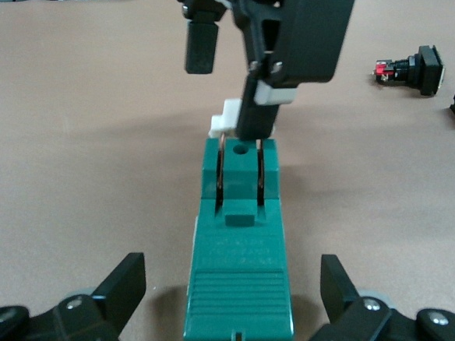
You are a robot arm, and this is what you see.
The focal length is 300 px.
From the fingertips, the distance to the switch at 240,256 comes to 34 millimeters.
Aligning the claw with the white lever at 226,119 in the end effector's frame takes 5 millimeters left and 83 millimeters up.
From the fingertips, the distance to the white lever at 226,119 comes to 87 millimeters.
